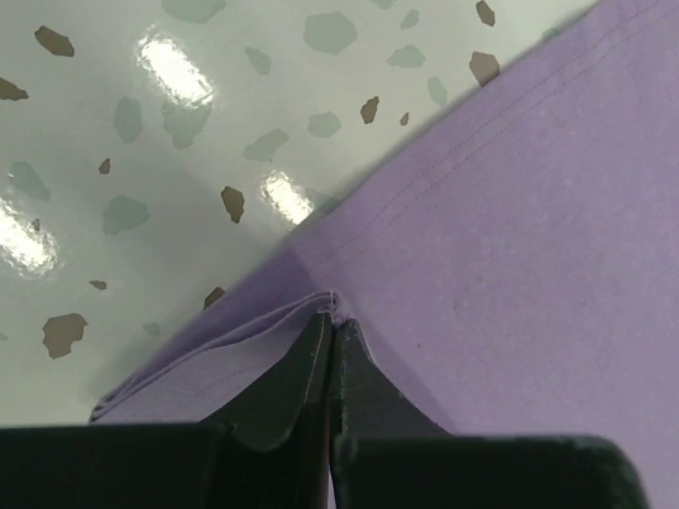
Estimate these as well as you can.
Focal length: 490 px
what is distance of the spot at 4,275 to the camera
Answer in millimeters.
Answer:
That's 162 millimeters.
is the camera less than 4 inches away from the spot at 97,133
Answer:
no
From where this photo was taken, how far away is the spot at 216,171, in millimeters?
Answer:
171 millimeters from the camera.
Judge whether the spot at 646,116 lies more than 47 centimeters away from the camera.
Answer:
no
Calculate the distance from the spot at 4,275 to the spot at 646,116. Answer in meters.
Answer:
I get 0.260 meters.
